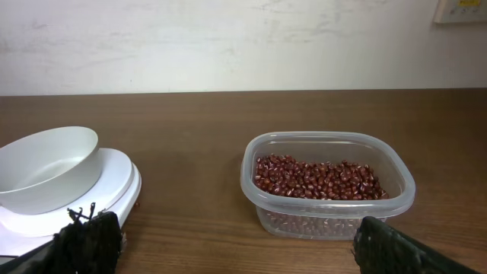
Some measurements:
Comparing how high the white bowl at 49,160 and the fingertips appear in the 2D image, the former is higher.
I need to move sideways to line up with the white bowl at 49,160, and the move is 255 mm to the left.
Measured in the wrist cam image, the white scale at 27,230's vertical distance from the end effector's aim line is 119 mm down.
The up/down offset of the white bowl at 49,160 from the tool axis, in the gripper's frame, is 93 mm down.
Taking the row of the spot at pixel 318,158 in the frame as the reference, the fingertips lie below it.
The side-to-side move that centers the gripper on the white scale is 217 mm to the left.
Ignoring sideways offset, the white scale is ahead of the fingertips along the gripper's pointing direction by 112 mm.
